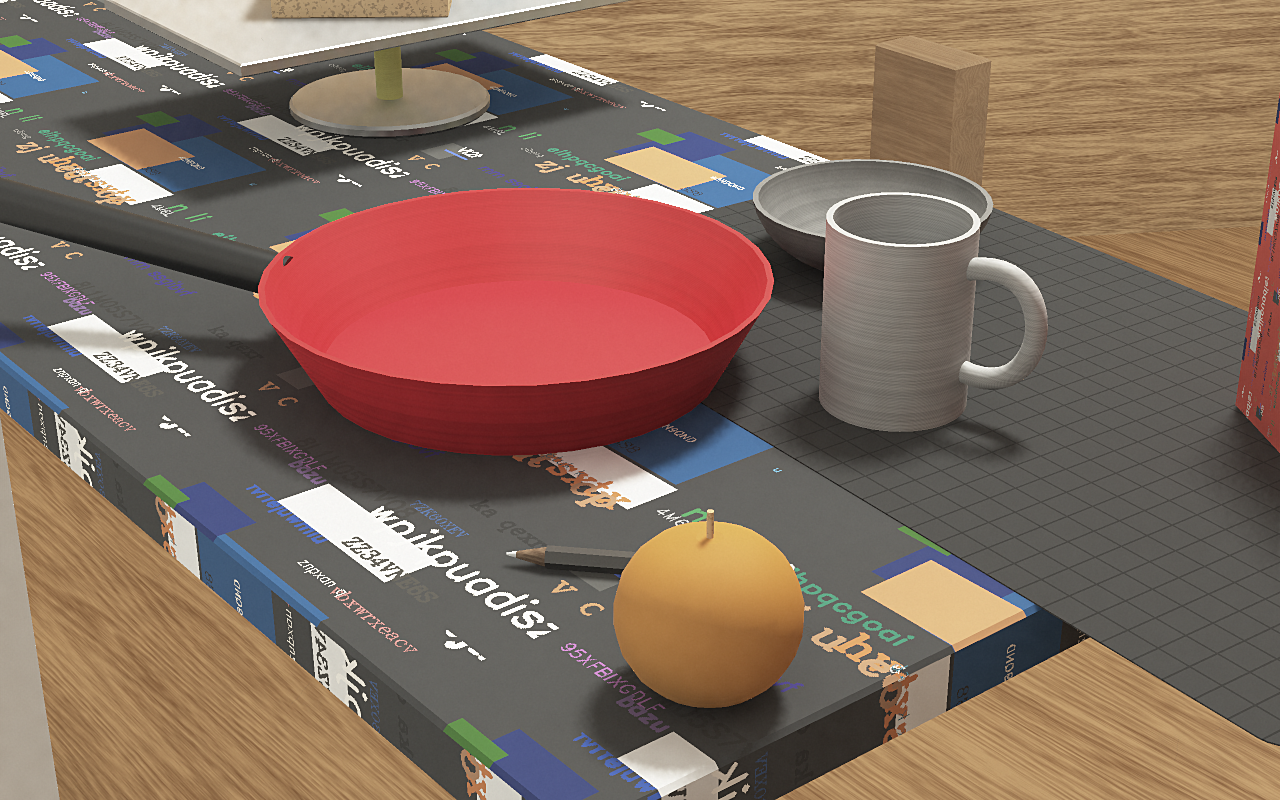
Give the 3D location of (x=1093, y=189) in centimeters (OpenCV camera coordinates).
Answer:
(78.4, -36.4, 350.1)

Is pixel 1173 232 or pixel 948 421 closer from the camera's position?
pixel 948 421

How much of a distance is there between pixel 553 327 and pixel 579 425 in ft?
0.44

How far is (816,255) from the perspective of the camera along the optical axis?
103.3cm

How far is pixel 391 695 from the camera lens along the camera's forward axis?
727mm

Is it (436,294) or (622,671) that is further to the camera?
(436,294)

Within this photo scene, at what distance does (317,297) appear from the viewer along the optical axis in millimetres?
984

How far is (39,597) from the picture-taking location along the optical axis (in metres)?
2.46

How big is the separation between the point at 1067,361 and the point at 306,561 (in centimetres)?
38.5

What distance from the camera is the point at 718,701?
692mm

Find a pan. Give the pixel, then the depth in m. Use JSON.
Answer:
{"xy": [477, 308], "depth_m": 1.017}

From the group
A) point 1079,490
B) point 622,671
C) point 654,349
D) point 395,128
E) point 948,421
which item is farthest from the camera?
point 395,128

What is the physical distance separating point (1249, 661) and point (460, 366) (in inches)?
15.45

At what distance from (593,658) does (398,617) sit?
0.08 metres

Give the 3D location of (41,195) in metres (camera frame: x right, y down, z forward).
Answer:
(-0.291, -0.099, 0.984)

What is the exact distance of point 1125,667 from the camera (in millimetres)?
2319

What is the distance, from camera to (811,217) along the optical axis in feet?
3.65

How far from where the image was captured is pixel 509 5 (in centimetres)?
125.9
